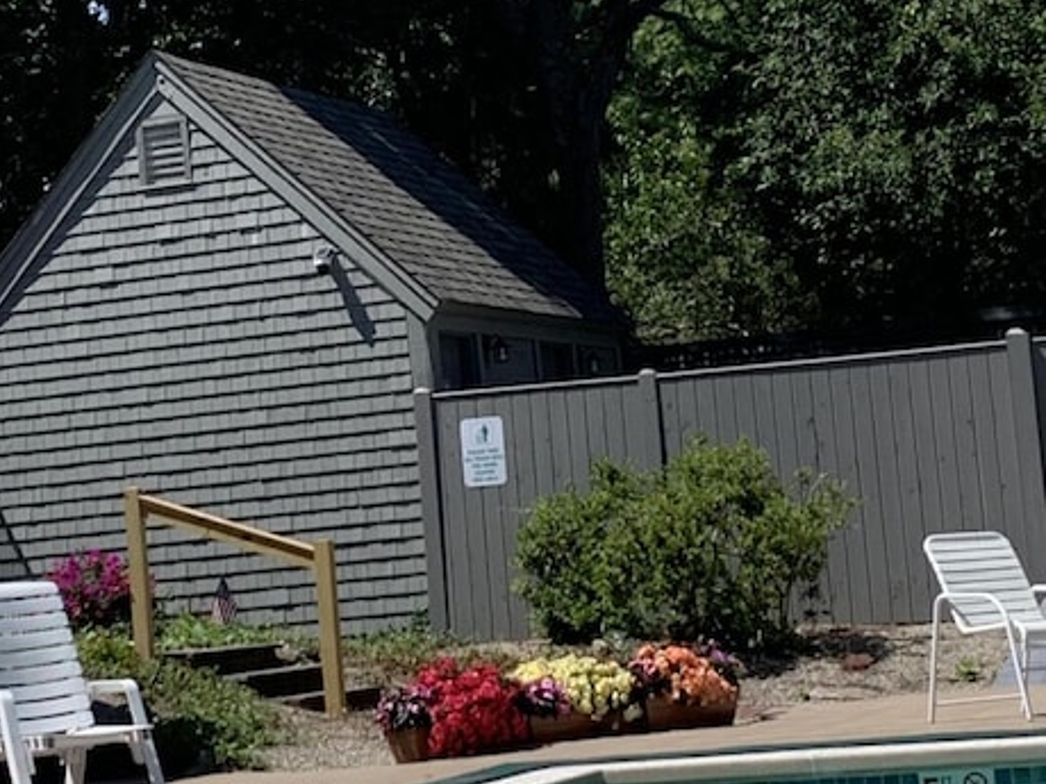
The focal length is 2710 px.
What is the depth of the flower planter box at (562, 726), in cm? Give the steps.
Opposite edges: (531, 731), (600, 724)
True size ≈ 36.5 cm
Size in the image = √((600 - 531)² + (731 - 724)²) = 69 px
Depth = focal length · true size / size in the image = 2710 · 36.5 / 69 = 1433.6 cm
